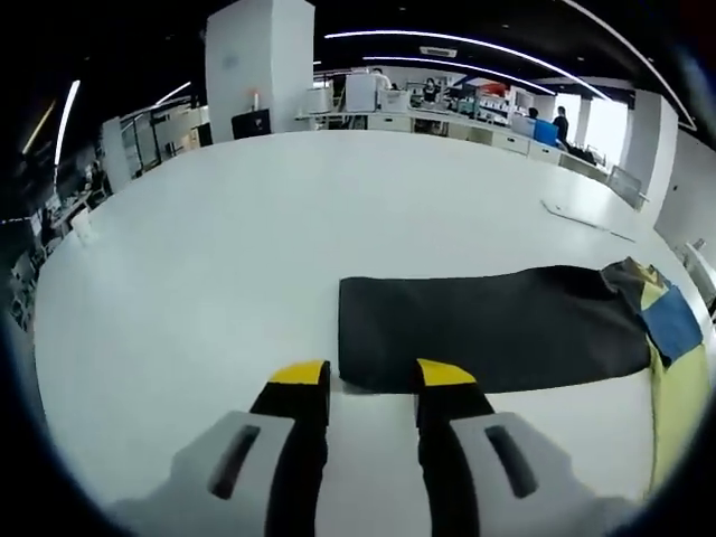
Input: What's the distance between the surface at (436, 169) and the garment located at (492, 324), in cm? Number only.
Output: 38.5
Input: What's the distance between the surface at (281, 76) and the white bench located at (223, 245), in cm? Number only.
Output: 247.8
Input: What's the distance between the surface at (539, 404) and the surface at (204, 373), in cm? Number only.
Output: 22.3
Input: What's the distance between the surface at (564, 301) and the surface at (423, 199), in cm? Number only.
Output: 23.1
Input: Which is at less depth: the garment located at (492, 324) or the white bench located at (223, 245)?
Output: garment
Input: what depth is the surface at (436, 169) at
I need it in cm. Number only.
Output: 44.9
